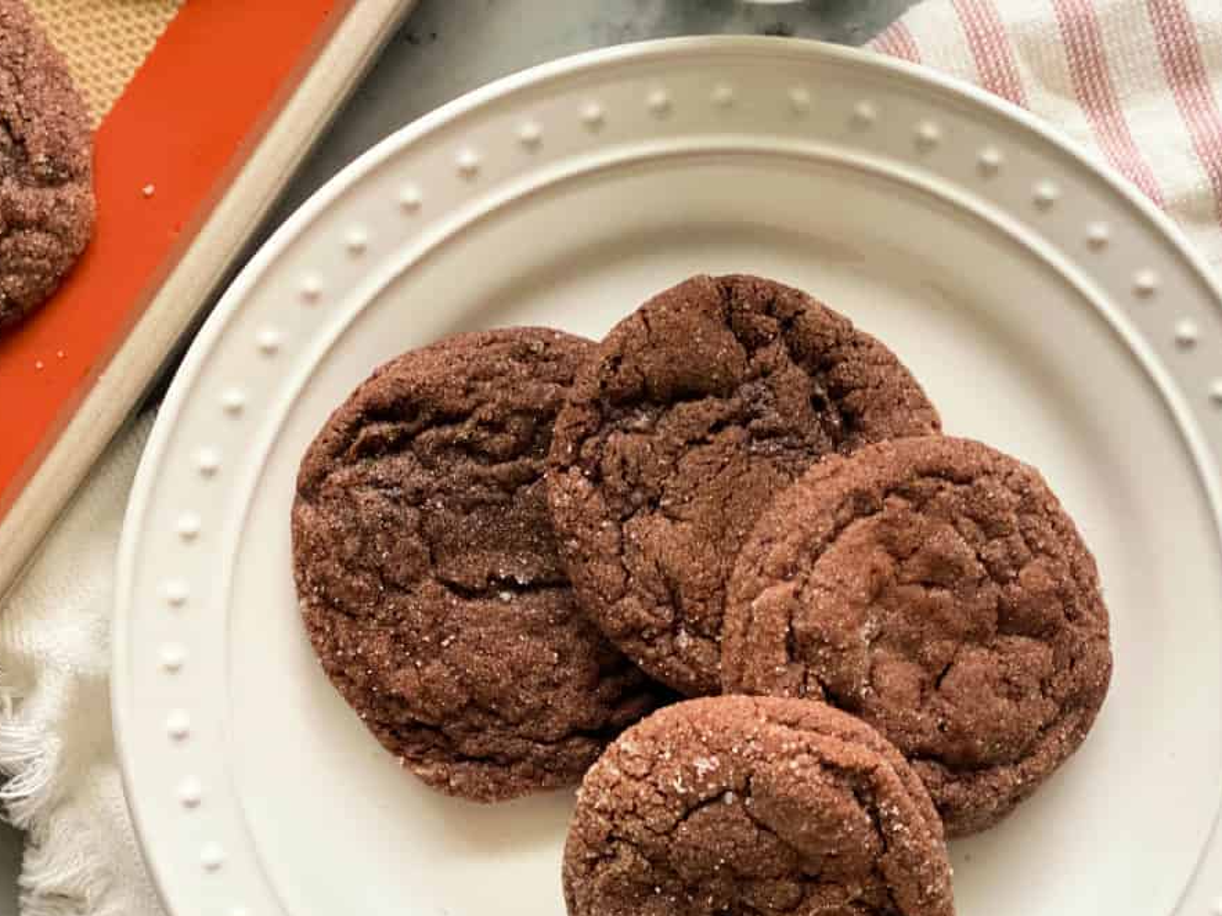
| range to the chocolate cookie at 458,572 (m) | 0.402 |
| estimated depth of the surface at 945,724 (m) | 0.386 |
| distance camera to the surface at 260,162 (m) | 0.414 |
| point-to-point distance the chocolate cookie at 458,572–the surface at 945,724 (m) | 0.089 |
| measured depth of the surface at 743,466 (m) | 0.393 |
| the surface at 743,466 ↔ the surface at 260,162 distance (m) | 0.105 |
